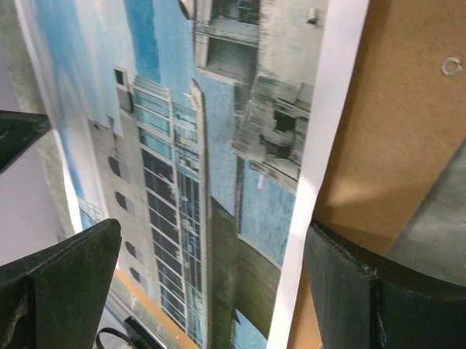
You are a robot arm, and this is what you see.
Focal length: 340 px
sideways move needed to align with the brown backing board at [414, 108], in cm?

6.5 right

